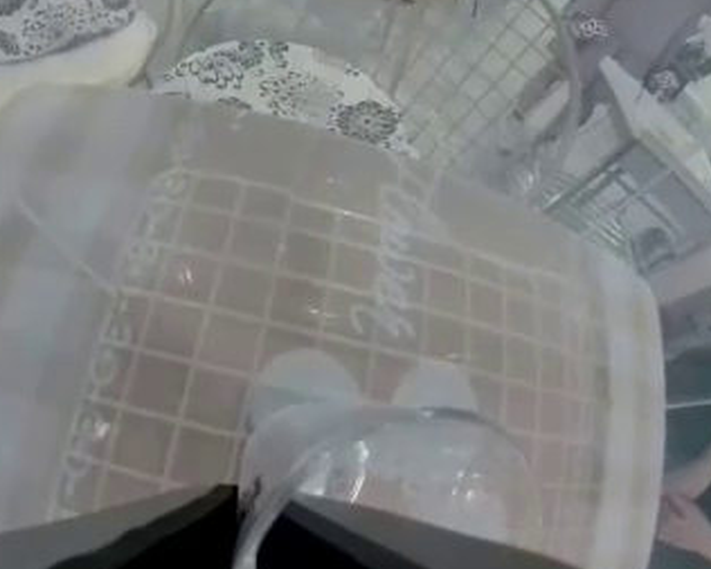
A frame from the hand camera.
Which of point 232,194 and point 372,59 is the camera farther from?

point 372,59

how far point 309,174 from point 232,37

17.8 inches

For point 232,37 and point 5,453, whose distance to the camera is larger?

point 232,37

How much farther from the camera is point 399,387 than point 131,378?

1.9 inches

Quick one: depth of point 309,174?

8.7 inches

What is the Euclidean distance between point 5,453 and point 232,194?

7.8 inches

